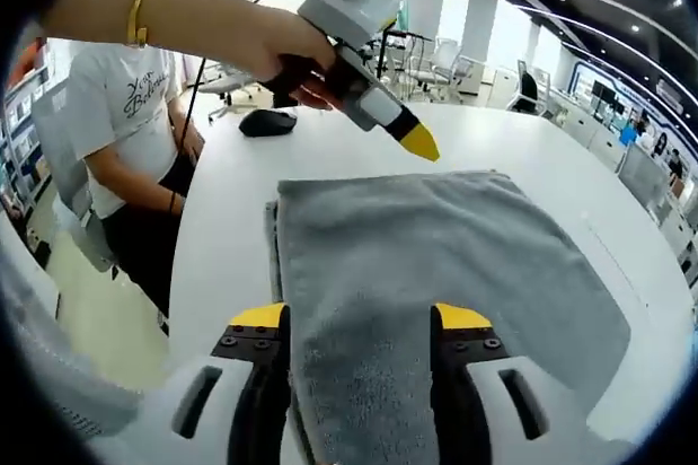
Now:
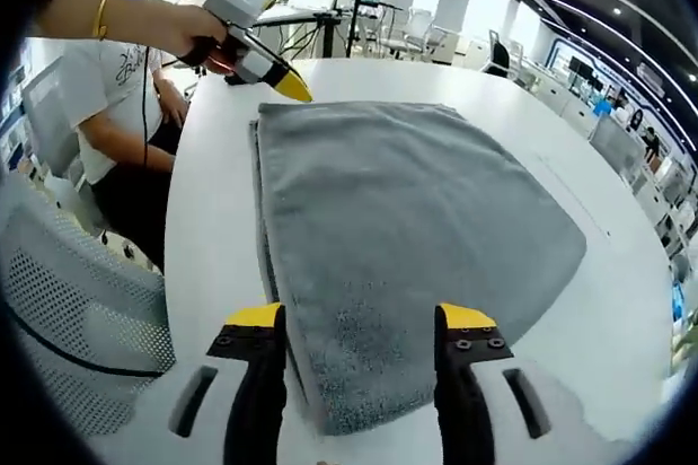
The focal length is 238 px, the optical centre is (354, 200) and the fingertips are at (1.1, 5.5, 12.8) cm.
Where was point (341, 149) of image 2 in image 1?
[376, 251]
